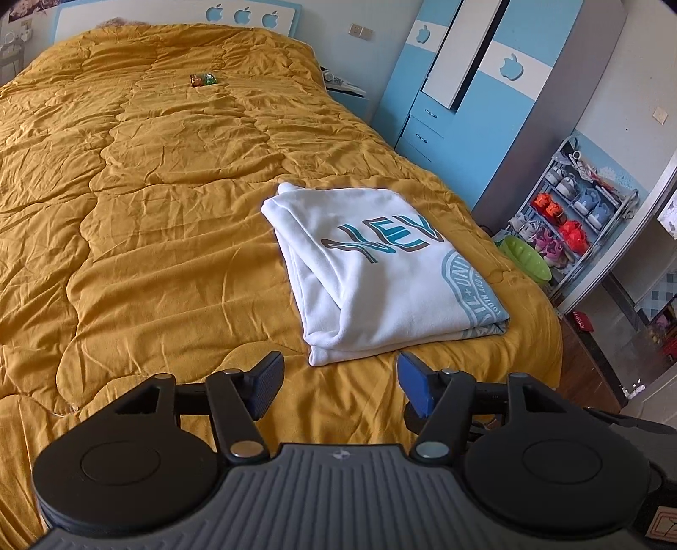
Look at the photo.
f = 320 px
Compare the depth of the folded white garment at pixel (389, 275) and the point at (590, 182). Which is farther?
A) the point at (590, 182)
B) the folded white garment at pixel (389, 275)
A
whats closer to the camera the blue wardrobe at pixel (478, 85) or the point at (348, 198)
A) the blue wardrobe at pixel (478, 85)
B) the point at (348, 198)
B
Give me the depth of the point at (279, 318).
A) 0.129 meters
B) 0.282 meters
B
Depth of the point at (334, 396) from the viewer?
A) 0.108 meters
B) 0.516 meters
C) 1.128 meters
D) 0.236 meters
D
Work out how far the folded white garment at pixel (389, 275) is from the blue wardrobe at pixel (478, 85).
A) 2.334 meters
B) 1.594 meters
B
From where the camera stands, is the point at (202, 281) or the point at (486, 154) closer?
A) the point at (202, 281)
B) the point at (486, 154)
A
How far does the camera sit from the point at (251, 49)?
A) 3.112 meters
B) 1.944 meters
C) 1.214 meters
C
